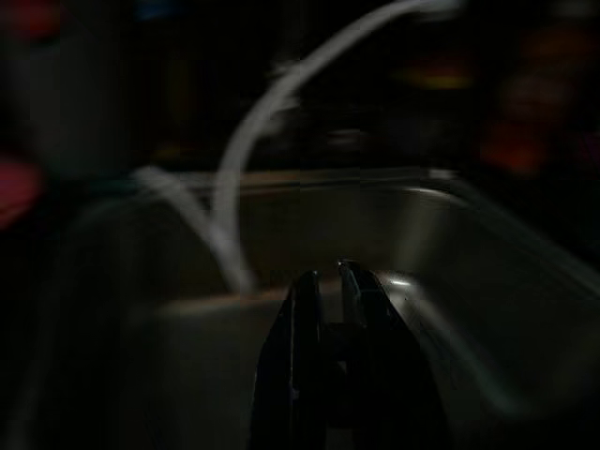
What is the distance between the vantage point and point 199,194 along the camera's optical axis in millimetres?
437

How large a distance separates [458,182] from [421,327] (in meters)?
0.214

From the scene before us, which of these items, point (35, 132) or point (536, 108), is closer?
point (35, 132)

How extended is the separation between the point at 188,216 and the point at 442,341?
0.364 meters

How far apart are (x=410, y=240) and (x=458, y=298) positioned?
0.332 feet

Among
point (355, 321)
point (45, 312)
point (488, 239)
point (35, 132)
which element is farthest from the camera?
point (488, 239)

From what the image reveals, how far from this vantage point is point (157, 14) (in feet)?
1.278

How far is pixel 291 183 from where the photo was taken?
0.464 metres

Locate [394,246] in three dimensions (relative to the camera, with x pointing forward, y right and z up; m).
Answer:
(0.543, 0.136, -0.044)

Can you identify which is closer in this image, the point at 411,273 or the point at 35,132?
the point at 35,132

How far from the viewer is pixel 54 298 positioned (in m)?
0.301

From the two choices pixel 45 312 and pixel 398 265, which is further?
pixel 398 265

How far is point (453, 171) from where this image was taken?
0.575 metres

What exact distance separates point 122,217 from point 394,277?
0.382m

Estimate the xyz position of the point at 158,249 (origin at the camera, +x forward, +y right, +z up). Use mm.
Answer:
(440, -165, -40)

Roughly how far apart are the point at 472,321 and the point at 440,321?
0.047m

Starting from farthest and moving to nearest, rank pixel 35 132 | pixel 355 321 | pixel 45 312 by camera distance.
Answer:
pixel 35 132, pixel 45 312, pixel 355 321

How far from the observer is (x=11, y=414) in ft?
0.709

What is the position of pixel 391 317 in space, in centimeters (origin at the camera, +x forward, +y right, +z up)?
(8.2, 2.0, -2.2)

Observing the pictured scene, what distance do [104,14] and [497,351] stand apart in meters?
0.541

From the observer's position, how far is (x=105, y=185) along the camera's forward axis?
41.1 centimetres

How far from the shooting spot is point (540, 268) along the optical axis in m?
0.410

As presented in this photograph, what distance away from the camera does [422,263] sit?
1.805ft
